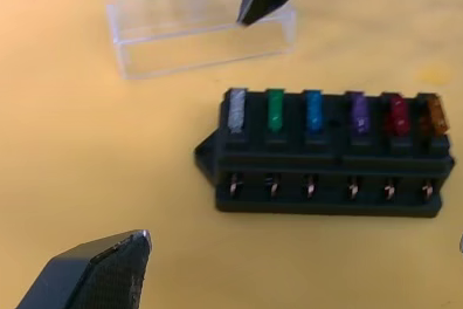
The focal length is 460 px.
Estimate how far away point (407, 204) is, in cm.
19.8
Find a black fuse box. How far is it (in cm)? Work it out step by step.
Location: (298, 164)
Edges: (195, 149), (450, 156)
Span in the image = √((450 − 195)² + (156 − 149)²) = 255 px
Physical span ≈ 11.0 cm
Depth = focal length × physical span / span in the image = 460 × 11.0 / 255 = 19.8 cm
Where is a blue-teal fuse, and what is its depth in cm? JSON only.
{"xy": [313, 98], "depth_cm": 19.4}
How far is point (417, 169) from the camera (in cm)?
18.6
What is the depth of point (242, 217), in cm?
20.8
